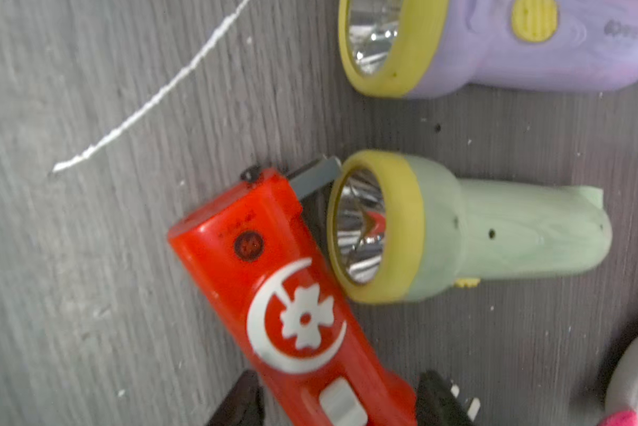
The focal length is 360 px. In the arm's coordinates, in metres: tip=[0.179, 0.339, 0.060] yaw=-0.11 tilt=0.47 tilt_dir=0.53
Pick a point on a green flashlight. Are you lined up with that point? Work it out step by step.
Green flashlight: pixel (463, 225)
Spot straight below the gripper: (339, 366)
Gap right in the image ≈ 0.035 m
Gap up in the image ≈ 0.038 m
Image right, in the arm's axes = (cos(yaw), sin(yaw)) = (cos(-0.11), sin(-0.11)) = (0.994, -0.110)
Image up, in the arm's axes = (-sin(yaw), cos(yaw)) = (0.110, 0.994)
Move = gap right × image right + gap up × image up = 0.035 × (0.994, -0.110) + 0.038 × (0.110, 0.994) = (0.039, 0.034) m
Goal = tip + move = (0.179, 0.339) + (0.039, 0.034) = (0.218, 0.373) m
Distance to move = √(0.039² + 0.034²) = 0.052 m
Lined up (within 0.02 m)? 0.052 ≥ 0.02, so no
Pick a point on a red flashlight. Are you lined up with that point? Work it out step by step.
Red flashlight: pixel (298, 320)
Spot straight below the gripper: (339, 366)
Gap right in the image ≈ -0.012 m
Gap up in the image ≈ 0.016 m
Image right, in the arm's axes = (cos(yaw), sin(yaw)) = (cos(-0.11), sin(-0.11)) = (0.994, -0.110)
Image up, in the arm's axes = (-sin(yaw), cos(yaw)) = (0.110, 0.994)
Move = gap right × image right + gap up × image up = -0.012 × (0.994, -0.110) + 0.016 × (0.110, 0.994) = (-0.010, 0.017) m
Goal = tip + move = (0.179, 0.339) + (-0.010, 0.017) = (0.169, 0.356) m
Distance to move = √((-0.010)² + 0.017²) = 0.01972 m
Lined up (within 0.02 m)? 0.01972 < 0.02, so yes
